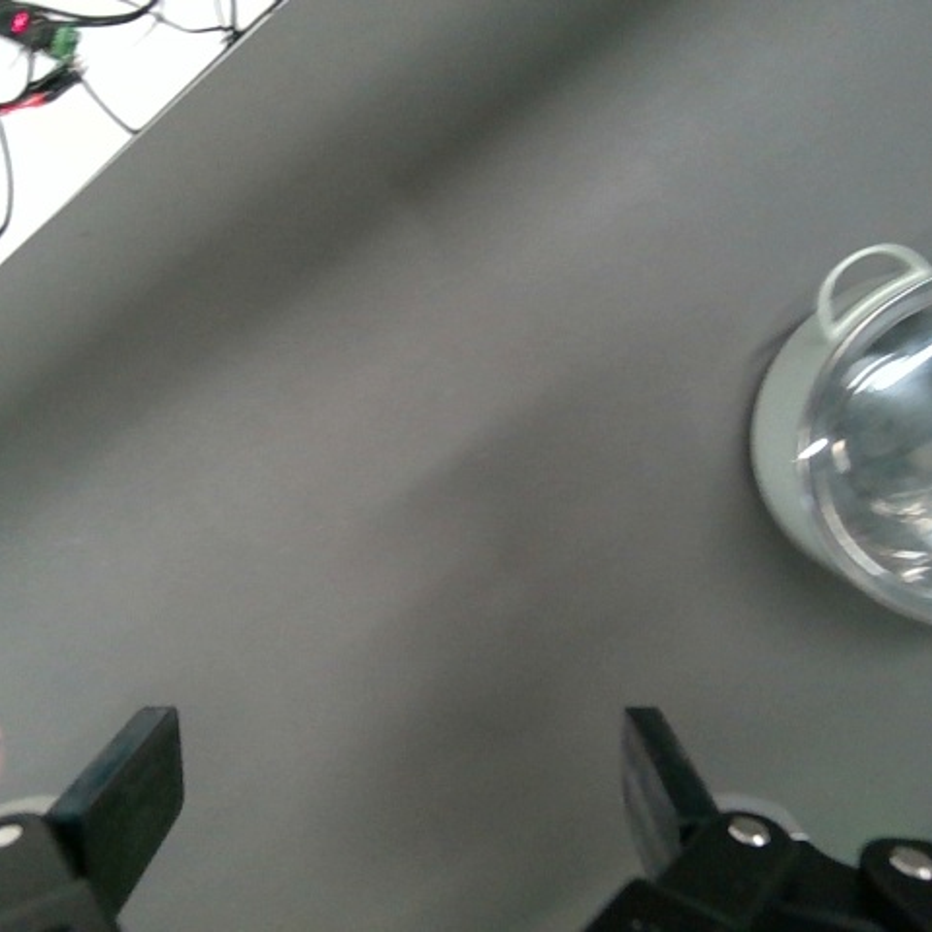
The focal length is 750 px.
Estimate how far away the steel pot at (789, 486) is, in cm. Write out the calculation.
Physical span ≈ 24.2 cm
Edge pixels: (900, 245), (900, 614)
Span in the image = 614 − 245 = 369 px
Distance from the camera = focal length × physical span ÷ span in the image = 750 × 24.2 ÷ 369 = 49.2 cm
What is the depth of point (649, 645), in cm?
66.6
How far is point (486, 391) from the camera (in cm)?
65.2
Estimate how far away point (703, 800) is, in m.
0.115
